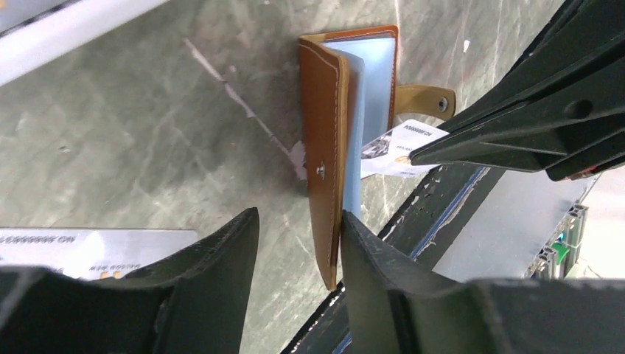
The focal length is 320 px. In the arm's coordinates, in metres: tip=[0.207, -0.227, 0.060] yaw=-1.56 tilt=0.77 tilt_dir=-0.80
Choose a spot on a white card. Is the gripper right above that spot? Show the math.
White card: at (402, 146)
Spot straight below the gripper: (250, 180)
Error right in the picture ≈ 0.067 m
Error up in the picture ≈ 0.023 m
Picture right, in the arm's axes = (cos(yaw), sin(yaw)) = (cos(-1.56), sin(-1.56)) = (0.011, -1.000)
Picture up, in the arm's axes = (-sin(yaw), cos(yaw)) = (1.000, 0.011)
Move = error right · picture right + error up · picture up = 0.067 · (0.011, -1.000) + 0.023 · (1.000, 0.011) = (0.024, -0.067) m
New position = tip + move = (0.207, -0.227) + (0.024, -0.067) = (0.231, -0.294) m
Distance to move = √(0.024² + (-0.067)²) = 0.071 m
Lined up (within 0.02 m)? 0.071 ≥ 0.02, so no
